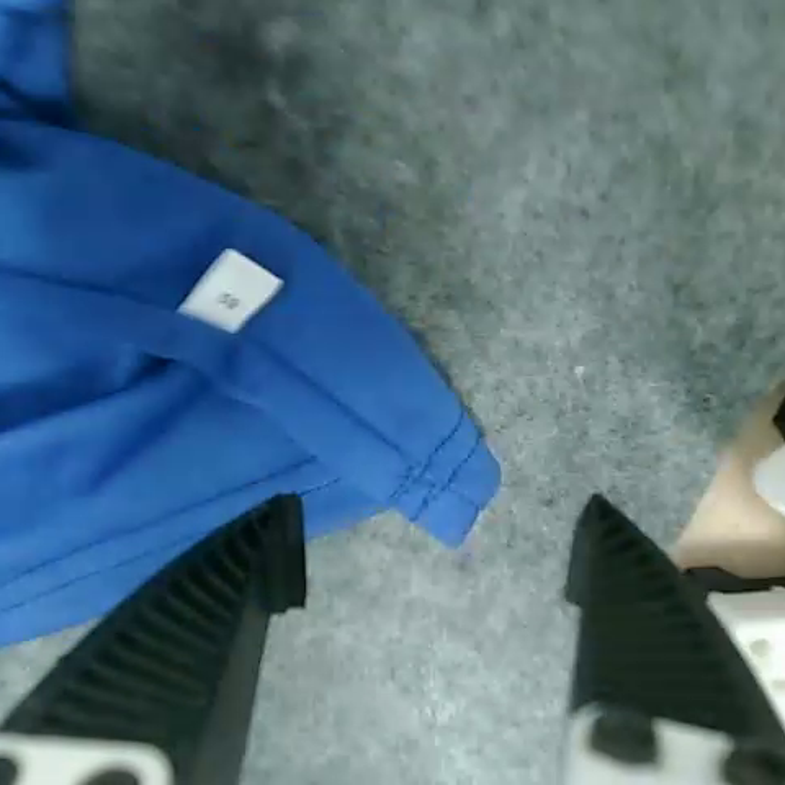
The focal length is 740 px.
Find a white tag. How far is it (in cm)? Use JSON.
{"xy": [231, 298], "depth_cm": 15.8}
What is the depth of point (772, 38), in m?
0.168
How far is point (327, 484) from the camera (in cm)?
17.6
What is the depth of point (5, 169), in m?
0.153
